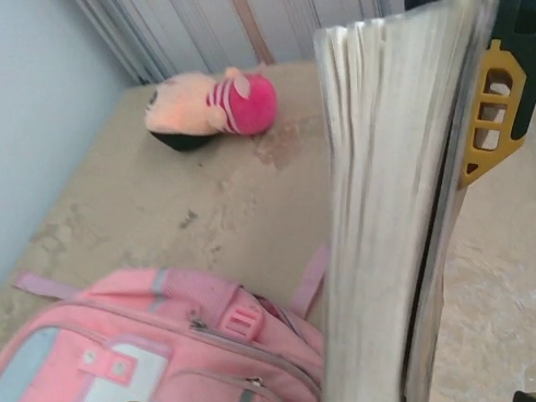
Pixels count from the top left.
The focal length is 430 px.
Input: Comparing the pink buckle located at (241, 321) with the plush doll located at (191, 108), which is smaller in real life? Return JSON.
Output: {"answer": "pink buckle"}
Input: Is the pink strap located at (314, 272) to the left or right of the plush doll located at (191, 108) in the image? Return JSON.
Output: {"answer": "right"}
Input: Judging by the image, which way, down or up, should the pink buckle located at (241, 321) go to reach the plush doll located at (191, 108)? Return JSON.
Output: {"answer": "up"}
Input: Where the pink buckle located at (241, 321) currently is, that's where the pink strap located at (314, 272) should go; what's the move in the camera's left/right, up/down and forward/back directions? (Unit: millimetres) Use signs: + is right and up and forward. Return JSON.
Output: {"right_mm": -66, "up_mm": -44, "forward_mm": -50}
